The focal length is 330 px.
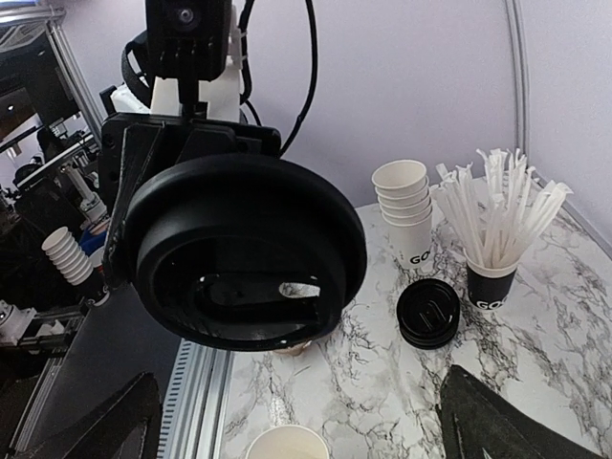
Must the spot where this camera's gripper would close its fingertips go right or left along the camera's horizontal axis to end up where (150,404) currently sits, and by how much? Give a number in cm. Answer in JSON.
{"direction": "left", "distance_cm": 4.7}

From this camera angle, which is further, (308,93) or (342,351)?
(308,93)

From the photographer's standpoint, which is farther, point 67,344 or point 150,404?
point 67,344

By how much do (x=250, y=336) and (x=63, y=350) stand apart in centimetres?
84.4

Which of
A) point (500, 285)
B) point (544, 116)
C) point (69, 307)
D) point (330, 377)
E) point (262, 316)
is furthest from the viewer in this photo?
point (69, 307)

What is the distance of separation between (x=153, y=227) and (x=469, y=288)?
473 millimetres

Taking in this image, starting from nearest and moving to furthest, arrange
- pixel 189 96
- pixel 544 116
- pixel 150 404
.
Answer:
pixel 150 404
pixel 189 96
pixel 544 116

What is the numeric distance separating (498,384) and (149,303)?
0.438 metres

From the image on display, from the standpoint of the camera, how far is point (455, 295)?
0.414 metres

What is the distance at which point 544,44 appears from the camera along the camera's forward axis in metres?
0.481

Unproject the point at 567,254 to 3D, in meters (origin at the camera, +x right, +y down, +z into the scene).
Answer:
(0.486, 0.050, 0.457)

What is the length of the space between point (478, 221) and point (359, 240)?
34.9 centimetres

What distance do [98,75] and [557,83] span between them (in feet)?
3.364

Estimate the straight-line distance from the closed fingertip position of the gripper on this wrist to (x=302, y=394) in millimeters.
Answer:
392

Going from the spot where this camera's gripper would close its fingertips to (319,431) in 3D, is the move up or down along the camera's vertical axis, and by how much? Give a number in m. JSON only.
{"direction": "down", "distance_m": 0.220}

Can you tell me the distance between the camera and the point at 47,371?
2.005 feet

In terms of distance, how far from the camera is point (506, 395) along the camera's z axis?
1.081 feet

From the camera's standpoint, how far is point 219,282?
103 mm

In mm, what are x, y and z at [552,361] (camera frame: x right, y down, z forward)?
(349, 185, 333)

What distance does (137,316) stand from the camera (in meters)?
0.698

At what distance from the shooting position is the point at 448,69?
0.638 metres

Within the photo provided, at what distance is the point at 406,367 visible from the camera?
1.382 feet

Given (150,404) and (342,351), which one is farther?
(342,351)

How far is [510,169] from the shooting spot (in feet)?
1.166

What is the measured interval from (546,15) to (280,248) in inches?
29.28

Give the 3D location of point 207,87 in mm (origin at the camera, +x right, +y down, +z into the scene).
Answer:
(-49, -75, 162)

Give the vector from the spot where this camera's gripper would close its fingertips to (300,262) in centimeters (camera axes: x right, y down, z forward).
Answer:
(0.0, -4.2, 0.2)
